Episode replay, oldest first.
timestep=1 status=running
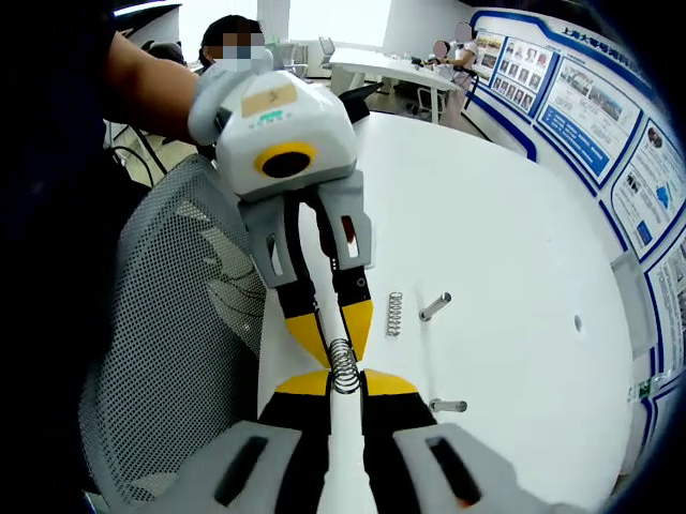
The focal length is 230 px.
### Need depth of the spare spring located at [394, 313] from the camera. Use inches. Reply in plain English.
Its depth is about 10.2 in.

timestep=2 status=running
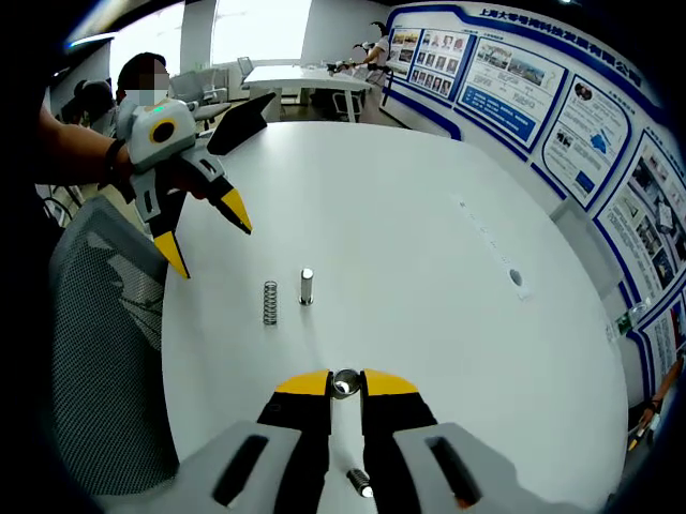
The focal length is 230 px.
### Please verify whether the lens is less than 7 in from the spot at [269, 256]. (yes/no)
no

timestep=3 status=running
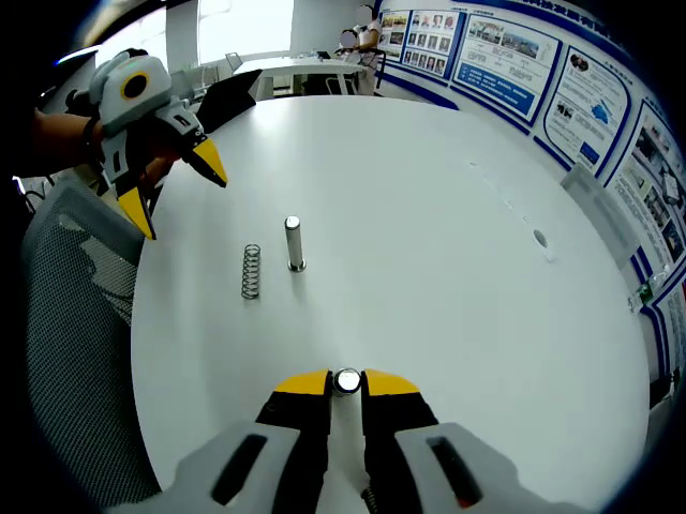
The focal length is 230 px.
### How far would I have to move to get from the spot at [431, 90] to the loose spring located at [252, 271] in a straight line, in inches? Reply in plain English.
My estimate is 126.8 in.

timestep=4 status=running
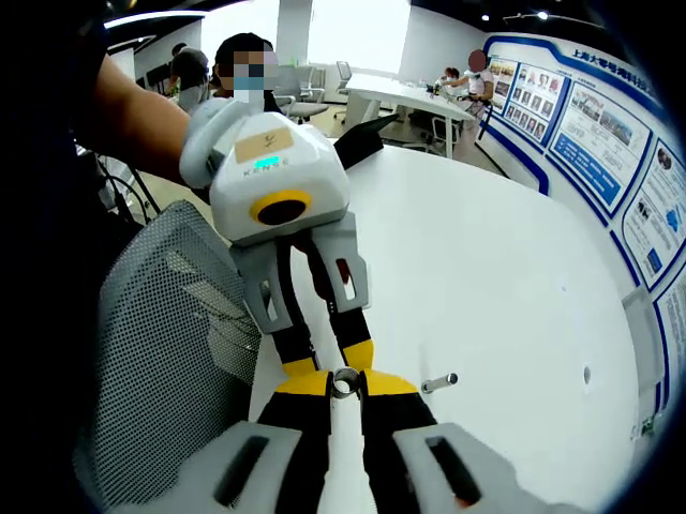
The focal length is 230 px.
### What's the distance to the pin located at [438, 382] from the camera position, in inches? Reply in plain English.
I'd estimate 7.5 in.

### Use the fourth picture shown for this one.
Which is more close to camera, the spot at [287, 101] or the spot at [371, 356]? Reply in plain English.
The spot at [371, 356] is closer to the camera.

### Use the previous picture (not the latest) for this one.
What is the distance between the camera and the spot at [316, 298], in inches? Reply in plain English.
It's roughly 7.5 in from the lens.

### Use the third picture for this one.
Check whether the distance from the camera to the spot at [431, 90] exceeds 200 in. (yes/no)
no

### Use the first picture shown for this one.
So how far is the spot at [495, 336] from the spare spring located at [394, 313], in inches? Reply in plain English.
roughly 6.2 in

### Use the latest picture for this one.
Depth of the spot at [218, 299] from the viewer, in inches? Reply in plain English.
Maybe 8.6 in.

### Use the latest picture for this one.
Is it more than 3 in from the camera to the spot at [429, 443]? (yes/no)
no

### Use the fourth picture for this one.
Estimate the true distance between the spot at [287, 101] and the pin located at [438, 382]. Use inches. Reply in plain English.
Around 96.5 in, point to point.

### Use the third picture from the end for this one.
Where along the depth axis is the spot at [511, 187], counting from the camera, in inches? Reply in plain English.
I'd say 26.5 in.

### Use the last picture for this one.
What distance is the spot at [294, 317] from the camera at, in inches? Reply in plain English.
It's 5.5 in away.

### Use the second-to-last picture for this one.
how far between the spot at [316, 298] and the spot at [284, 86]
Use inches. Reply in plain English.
About 187.1 in apart.

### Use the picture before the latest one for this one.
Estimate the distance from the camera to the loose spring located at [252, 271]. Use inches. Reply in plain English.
It's 7.7 in away.

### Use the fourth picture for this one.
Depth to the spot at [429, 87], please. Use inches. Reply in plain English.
The spot at [429, 87] sits about 82.1 in away.

